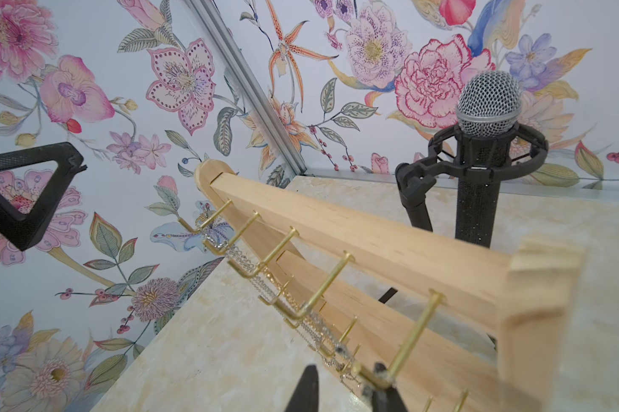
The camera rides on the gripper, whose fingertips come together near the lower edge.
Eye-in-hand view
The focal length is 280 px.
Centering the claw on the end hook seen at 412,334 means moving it 2 cm right and 2 cm up.
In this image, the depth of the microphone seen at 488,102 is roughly 23 cm.
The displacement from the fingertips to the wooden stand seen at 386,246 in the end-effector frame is 1 cm right, 4 cm up and 2 cm forward.
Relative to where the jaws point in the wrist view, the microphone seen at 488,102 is 7 cm up.
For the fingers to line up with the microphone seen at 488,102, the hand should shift 11 cm right.
